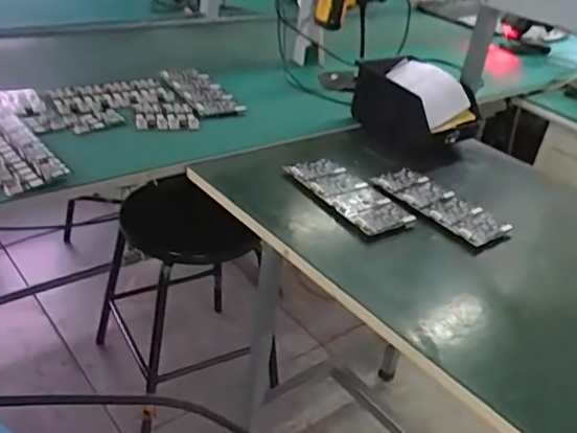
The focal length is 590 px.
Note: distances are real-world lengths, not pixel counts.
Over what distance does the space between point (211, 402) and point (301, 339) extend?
15.79 inches

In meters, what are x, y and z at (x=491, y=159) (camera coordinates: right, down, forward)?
(0.388, -0.109, 1.131)

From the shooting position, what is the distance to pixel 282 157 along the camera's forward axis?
1039 millimetres

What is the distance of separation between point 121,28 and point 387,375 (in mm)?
1127

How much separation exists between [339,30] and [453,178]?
0.42 metres

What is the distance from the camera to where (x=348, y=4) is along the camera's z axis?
1.20 m

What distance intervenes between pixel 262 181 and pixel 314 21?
0.39 m

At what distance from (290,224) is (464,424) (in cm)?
89.3

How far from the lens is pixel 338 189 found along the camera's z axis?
0.94 meters

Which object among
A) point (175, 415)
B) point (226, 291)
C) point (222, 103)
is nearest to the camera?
point (222, 103)

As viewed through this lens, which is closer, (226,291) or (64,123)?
(64,123)

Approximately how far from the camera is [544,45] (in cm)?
175.9

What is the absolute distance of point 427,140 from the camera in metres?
1.07

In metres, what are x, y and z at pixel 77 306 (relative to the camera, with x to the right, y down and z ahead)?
(-0.614, 0.263, 1.737)

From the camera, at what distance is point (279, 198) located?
0.98 m

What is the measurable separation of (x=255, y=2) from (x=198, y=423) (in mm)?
1180

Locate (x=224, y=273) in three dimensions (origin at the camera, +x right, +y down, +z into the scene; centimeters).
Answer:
(-17.6, 15.6, 163.5)

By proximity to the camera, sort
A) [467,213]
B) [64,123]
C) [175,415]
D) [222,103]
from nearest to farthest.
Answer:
[467,213] < [64,123] < [222,103] < [175,415]

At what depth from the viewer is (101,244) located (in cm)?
196.5

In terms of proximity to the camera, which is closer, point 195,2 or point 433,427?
point 433,427

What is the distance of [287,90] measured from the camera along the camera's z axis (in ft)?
4.13

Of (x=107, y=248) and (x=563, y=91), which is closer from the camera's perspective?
(x=563, y=91)

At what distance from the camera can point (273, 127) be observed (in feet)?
3.75
